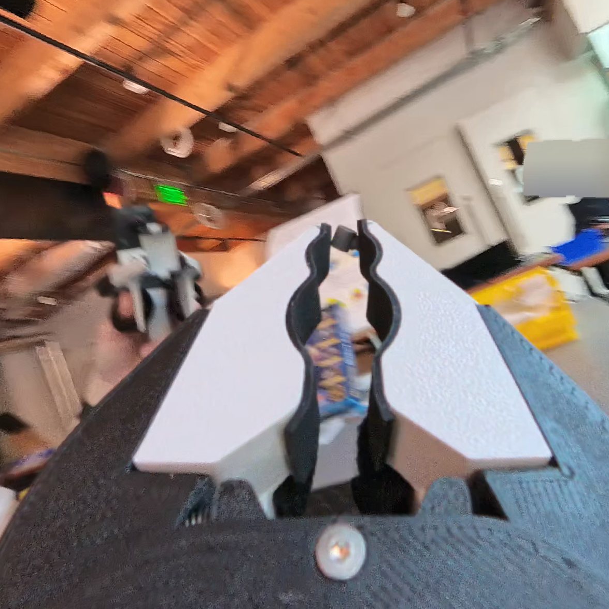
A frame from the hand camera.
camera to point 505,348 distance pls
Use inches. 3.2 inches
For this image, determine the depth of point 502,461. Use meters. 0.064 meters
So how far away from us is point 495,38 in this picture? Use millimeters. 4132 millimeters
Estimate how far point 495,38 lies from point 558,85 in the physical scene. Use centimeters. 87.9 centimeters
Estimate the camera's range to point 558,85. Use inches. 160.3 inches
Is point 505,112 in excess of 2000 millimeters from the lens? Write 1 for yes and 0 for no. 1
